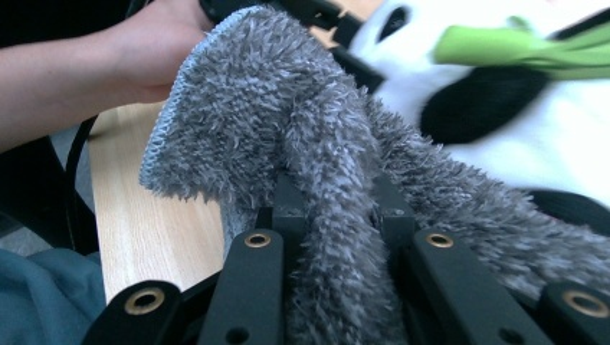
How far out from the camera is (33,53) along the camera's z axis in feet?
0.725

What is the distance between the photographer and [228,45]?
0.100 metres

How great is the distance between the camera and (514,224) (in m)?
0.088

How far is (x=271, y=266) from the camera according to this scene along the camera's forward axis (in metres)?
0.062

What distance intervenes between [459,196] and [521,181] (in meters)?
0.069

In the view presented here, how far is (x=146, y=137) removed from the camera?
31.1cm

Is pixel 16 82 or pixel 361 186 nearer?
pixel 361 186

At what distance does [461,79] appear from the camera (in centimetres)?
16.4

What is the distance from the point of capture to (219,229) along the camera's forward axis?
24.2 centimetres

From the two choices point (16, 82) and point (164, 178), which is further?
point (16, 82)

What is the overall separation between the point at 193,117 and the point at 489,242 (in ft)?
0.315

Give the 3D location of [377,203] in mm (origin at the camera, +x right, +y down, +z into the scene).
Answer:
(19, 8, 81)

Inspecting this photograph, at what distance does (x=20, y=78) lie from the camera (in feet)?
0.732

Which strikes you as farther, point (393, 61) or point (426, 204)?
point (393, 61)

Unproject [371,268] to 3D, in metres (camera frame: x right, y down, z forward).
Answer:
(0.015, 0.022, 0.071)

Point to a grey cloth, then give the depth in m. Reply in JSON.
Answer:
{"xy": [317, 164], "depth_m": 0.085}

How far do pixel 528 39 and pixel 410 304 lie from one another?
0.479 feet

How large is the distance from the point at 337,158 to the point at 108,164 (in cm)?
28.9
